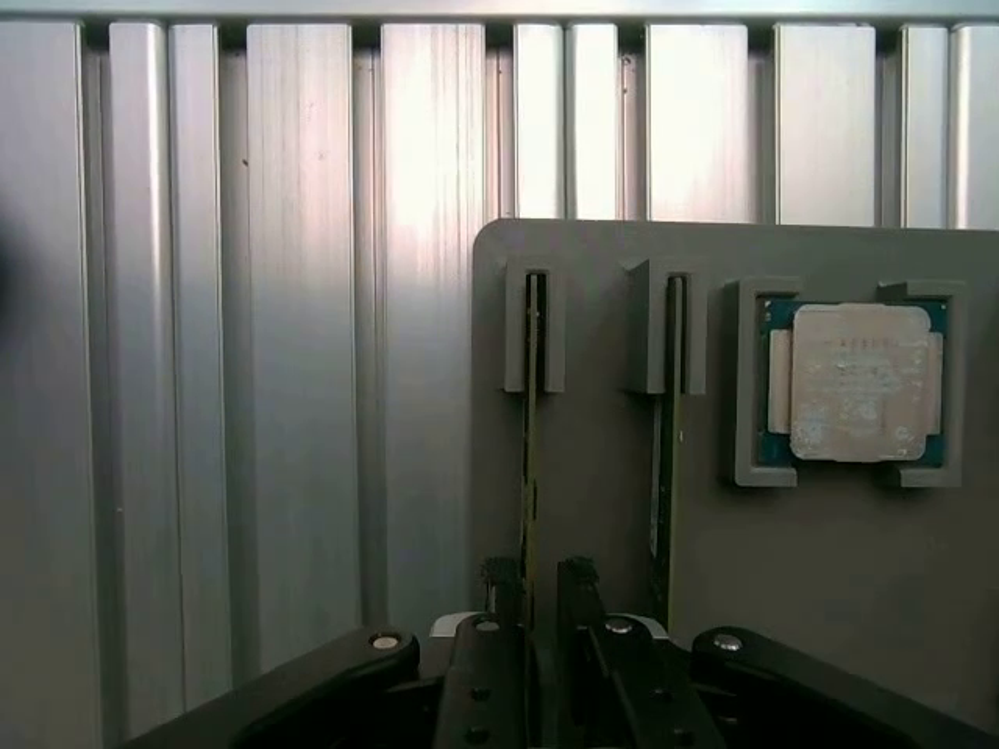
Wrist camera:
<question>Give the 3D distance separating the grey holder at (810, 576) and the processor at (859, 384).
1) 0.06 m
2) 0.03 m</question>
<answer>1</answer>
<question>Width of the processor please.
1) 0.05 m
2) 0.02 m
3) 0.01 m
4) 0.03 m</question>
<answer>1</answer>
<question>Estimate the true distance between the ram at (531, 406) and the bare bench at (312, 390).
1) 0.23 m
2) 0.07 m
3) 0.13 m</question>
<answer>2</answer>
